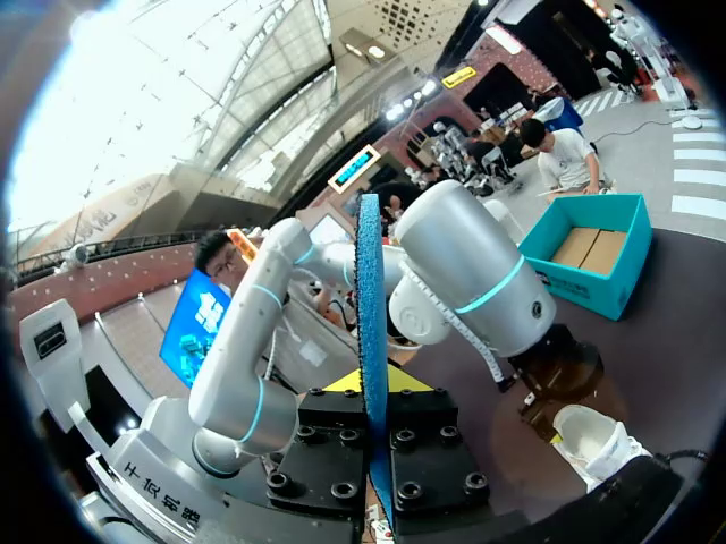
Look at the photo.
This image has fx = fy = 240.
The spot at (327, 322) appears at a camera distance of 105.5 cm.
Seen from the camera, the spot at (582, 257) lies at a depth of 53.3 cm.
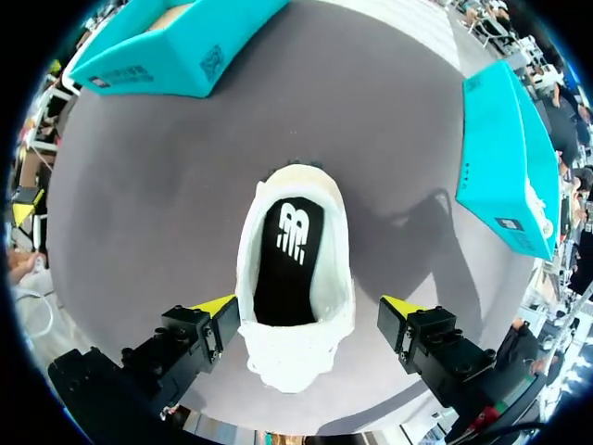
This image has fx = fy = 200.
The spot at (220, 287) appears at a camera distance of 23.0 cm.
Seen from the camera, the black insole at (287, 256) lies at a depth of 19.3 cm.
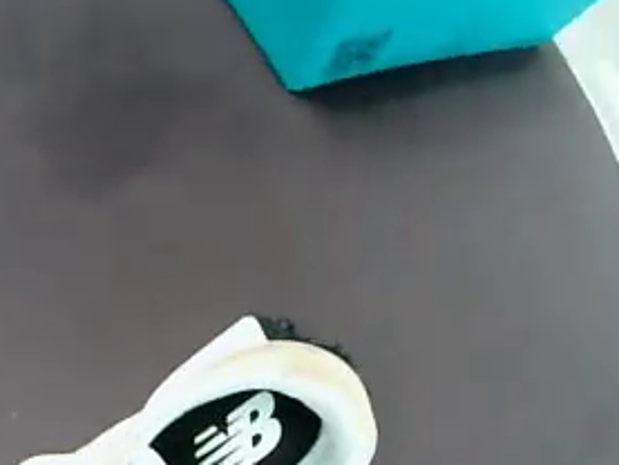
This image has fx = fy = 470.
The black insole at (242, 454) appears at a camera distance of 21.2 cm.
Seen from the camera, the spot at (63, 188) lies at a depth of 25.9 cm.
